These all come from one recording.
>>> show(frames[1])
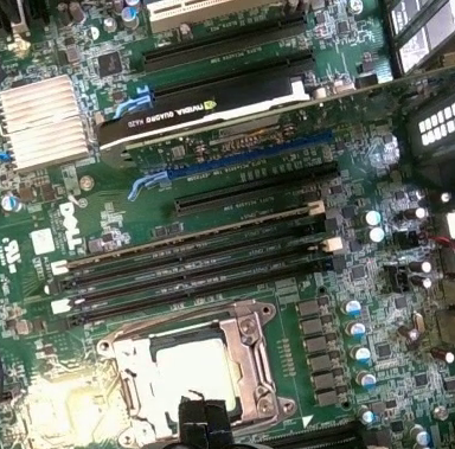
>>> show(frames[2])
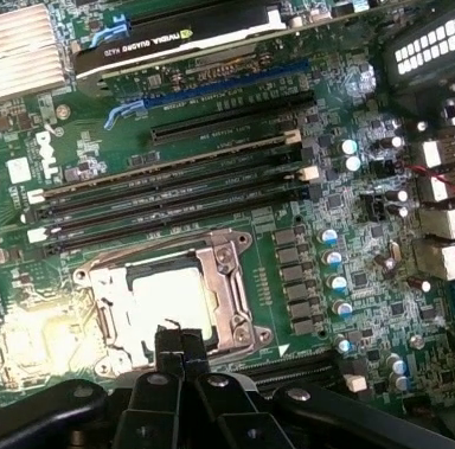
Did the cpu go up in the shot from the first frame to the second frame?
yes
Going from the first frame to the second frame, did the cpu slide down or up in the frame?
up
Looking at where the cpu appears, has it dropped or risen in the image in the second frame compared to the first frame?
risen
